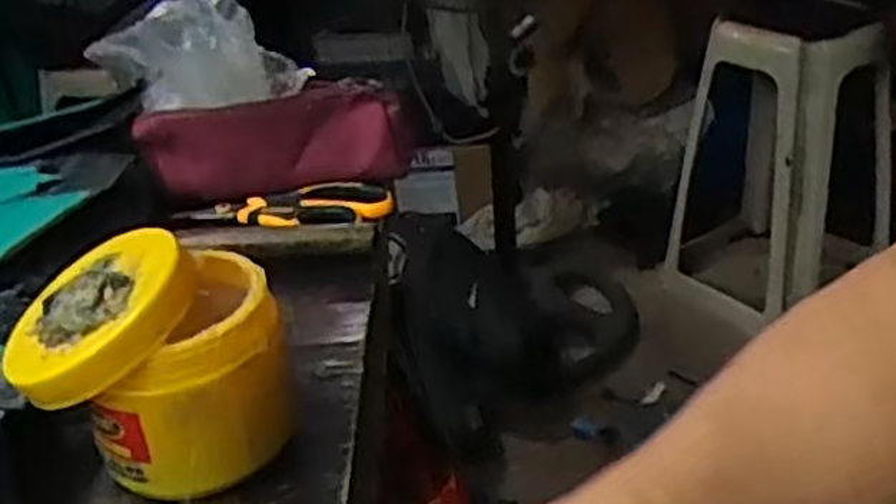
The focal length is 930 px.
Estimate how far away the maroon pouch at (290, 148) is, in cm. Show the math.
Endpoints: (142, 157), (411, 124)
True size ≈ 20.6 cm
Apparent size = √((411 - 142)² + (157 - 124)²) = 271 px
Distance from the camera = focal length × true size / apparent size = 930 × 20.6 / 271 = 70.7 cm
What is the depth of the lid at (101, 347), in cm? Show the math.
Endpoints: (19, 393), (182, 246)
True size ≈ 9.8 cm
Apparent size = √((182 - 19)² + (393 - 246)²) = 219 px
Distance from the camera = focal length × true size / apparent size = 930 × 9.8 / 219 = 41.6 cm
